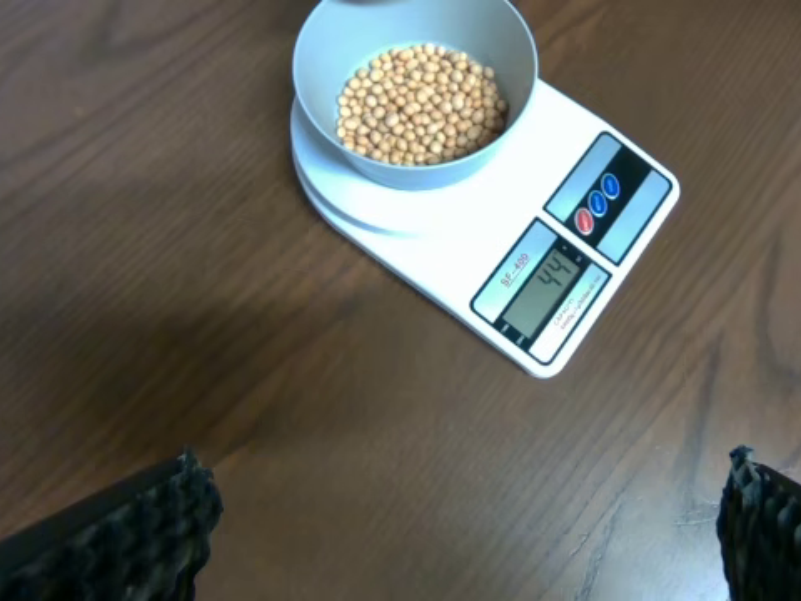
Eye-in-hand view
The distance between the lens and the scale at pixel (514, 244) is 30.8 centimeters.
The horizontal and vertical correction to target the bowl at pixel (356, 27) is 6.3 centimeters left and 7.7 centimeters up.
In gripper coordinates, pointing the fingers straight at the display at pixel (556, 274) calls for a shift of 4.8 centimeters right and 5.0 centimeters down.
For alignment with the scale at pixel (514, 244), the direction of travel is right.
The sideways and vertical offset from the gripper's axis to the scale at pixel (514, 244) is 2.4 centimeters right and 3.5 centimeters down.
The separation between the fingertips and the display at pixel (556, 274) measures 22.4 centimeters.
